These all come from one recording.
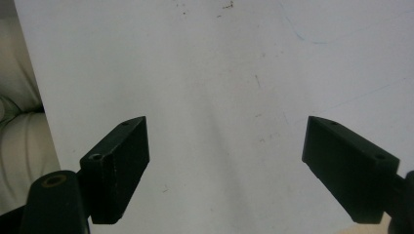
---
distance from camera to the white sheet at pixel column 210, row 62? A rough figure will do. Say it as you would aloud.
Ten inches.
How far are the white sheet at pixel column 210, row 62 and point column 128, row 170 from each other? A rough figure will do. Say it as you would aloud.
Seven inches.
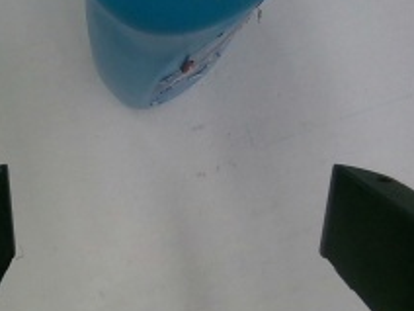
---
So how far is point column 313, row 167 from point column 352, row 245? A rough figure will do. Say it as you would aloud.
Seven inches.
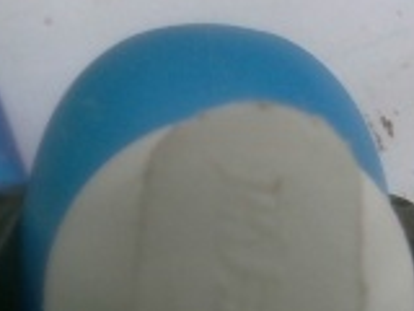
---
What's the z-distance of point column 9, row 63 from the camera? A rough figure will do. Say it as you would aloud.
Seventeen inches.
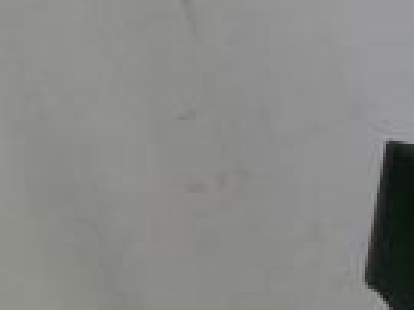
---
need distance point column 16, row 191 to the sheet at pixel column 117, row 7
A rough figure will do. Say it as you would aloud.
Three inches.
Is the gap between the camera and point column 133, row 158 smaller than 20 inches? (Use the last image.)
Yes.
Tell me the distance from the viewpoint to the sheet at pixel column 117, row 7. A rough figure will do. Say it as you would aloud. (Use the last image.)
Ten inches.
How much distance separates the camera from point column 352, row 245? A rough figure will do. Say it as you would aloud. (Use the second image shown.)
Four inches.
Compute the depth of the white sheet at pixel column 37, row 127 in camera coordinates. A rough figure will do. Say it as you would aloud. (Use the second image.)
Nine inches.
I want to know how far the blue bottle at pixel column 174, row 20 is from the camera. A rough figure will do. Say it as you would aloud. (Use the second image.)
Four inches.
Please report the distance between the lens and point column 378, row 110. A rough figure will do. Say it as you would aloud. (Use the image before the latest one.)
Seventeen inches.
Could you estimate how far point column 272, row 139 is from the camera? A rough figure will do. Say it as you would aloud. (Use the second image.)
Ten inches.
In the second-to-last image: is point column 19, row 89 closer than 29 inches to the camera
Yes.
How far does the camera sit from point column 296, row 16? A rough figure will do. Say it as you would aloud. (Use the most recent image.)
Eleven inches.
